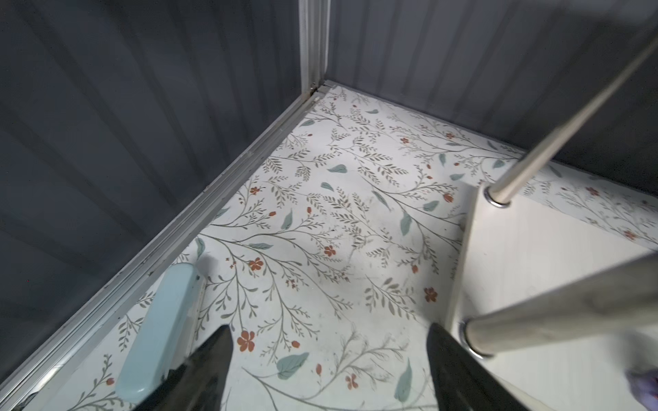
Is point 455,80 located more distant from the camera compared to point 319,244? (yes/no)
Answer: Yes
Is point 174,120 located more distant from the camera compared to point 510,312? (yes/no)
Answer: Yes
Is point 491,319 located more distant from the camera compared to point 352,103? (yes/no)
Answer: No
